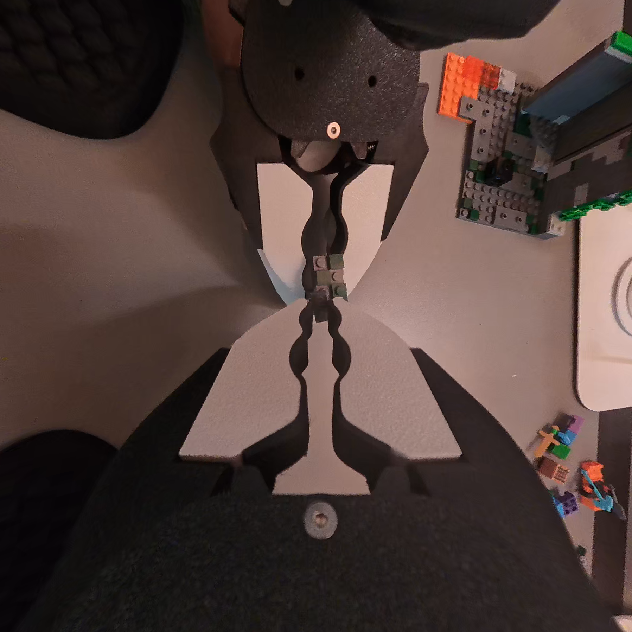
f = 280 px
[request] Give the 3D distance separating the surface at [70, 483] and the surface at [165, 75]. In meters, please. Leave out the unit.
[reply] 0.265
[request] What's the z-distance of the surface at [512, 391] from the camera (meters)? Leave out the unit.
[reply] 0.260
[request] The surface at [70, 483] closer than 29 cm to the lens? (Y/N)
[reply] Y
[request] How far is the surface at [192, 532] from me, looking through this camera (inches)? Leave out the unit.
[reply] 1.9
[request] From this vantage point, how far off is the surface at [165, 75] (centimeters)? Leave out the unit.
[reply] 19.0
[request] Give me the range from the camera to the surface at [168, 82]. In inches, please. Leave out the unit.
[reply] 7.7
